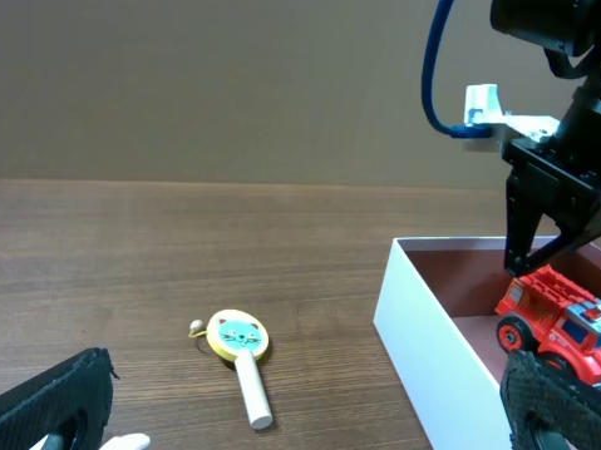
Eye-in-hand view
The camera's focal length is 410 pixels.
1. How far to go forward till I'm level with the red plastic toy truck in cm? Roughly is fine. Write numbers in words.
Seventeen centimetres
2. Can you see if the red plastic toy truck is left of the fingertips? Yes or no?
No
